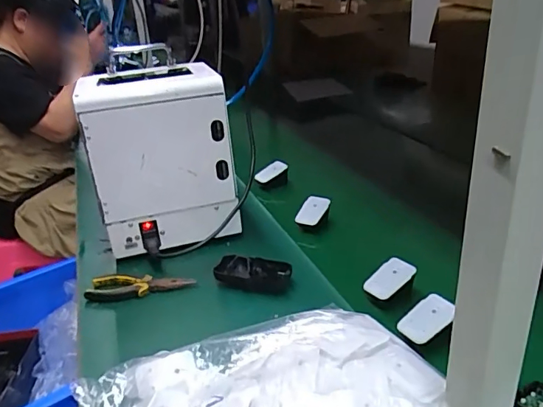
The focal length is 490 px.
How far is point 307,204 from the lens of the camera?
877 mm

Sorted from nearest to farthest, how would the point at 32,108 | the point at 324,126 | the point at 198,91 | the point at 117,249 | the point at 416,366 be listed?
1. the point at 416,366
2. the point at 198,91
3. the point at 117,249
4. the point at 32,108
5. the point at 324,126

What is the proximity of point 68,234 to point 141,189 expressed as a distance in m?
0.78

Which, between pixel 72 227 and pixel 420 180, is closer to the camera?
pixel 72 227

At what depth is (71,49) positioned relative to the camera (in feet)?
4.57

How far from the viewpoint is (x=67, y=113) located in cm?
136.4

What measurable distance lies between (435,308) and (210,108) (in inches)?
16.46

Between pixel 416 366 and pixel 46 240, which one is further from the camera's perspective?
pixel 46 240

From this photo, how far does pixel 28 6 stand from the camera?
1387mm

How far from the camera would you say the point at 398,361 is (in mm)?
486

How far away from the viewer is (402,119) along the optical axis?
1.42 m

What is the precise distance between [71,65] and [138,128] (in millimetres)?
856

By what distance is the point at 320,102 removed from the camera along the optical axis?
1.83 metres

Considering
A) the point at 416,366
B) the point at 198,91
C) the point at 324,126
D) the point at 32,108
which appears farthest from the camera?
the point at 324,126

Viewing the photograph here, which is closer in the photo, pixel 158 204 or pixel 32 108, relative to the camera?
pixel 158 204

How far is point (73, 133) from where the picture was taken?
4.449 feet

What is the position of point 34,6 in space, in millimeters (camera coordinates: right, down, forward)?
(-668, -556, 1378)

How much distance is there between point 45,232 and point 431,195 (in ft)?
5.03

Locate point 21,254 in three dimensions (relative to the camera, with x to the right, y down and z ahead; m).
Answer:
(-0.746, 0.153, 1.463)

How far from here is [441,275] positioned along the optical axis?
899 millimetres

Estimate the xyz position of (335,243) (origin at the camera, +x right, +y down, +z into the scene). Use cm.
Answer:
(12.5, 7.9, 95.7)

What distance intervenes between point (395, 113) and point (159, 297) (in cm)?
102.2

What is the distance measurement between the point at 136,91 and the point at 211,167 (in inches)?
6.37
